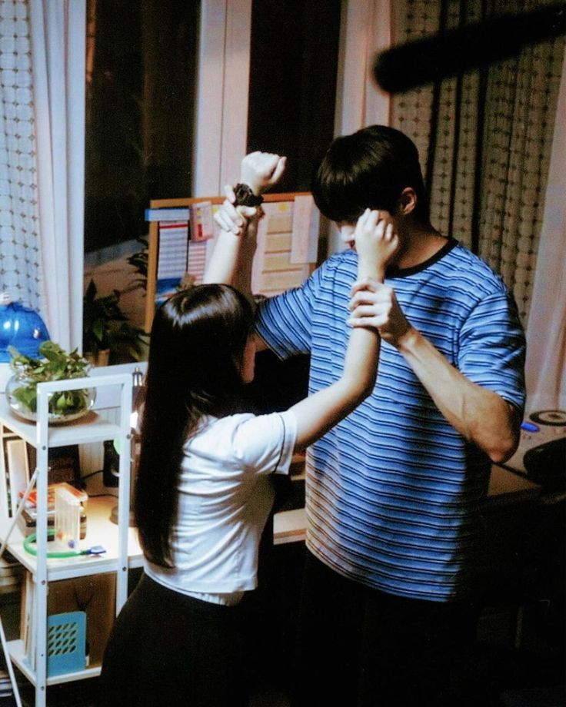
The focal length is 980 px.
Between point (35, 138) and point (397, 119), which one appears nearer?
point (35, 138)

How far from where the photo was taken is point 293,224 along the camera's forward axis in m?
3.12

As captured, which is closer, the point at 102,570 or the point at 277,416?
the point at 277,416

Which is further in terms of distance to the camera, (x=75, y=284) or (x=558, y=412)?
(x=558, y=412)

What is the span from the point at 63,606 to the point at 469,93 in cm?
201

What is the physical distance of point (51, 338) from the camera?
2.63 m

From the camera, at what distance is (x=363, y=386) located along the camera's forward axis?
4.88 feet

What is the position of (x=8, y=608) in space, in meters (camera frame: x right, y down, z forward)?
(-0.77, 0.71, 2.74)

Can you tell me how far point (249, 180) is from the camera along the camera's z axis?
1742mm

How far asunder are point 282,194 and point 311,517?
1523 mm

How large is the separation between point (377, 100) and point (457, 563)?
1821 mm

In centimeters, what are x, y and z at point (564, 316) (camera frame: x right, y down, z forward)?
(95, -12, 332)

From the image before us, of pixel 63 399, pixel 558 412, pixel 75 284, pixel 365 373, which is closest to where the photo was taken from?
pixel 365 373

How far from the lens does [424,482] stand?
1.60 m

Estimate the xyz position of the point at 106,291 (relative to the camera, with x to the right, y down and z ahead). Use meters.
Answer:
(-0.52, -0.18, 2.88)

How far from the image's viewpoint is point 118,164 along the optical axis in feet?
9.21

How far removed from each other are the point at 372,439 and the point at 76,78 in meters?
1.44

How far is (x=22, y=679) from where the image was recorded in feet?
8.70

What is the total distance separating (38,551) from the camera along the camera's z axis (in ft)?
7.25

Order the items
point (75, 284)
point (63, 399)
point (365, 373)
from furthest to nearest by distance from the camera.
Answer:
point (75, 284)
point (63, 399)
point (365, 373)

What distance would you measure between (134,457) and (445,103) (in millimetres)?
1564

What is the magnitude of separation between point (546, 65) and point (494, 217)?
52 cm

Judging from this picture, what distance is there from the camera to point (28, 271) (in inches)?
101
